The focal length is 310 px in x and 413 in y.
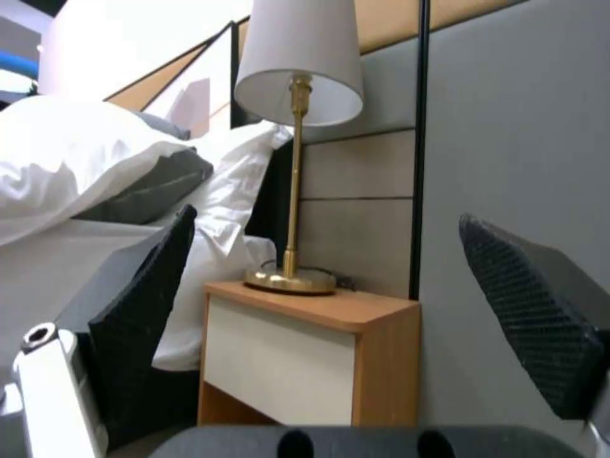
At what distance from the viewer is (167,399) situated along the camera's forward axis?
0.676 metres

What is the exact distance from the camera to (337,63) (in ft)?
2.006

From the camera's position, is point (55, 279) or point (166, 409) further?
point (166, 409)

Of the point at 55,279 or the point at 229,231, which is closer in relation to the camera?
the point at 55,279

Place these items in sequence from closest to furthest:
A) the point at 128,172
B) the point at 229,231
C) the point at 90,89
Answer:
the point at 128,172 → the point at 229,231 → the point at 90,89

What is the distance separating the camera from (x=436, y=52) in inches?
27.97

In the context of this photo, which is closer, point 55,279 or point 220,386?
point 55,279

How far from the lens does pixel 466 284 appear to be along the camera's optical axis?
641 millimetres

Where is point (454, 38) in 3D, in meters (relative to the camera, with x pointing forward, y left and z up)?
(0.686, -0.333, 0.320)

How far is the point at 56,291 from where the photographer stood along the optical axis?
1.657 ft

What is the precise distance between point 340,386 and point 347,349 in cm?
4.5

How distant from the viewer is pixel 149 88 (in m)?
1.574

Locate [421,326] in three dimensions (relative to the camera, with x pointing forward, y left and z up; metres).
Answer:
(0.690, -0.259, -0.161)

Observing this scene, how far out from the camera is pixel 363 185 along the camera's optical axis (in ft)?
2.622

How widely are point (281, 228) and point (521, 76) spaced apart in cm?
64.7

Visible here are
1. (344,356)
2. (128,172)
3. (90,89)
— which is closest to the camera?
(344,356)

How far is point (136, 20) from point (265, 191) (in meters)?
1.360

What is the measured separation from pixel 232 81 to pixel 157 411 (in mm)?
763

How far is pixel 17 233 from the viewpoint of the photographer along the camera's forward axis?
45.3 cm

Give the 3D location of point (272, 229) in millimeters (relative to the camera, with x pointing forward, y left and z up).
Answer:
(966, 102, -1)

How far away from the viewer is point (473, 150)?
648 millimetres

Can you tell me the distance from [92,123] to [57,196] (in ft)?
0.507

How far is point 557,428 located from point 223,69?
3.643ft
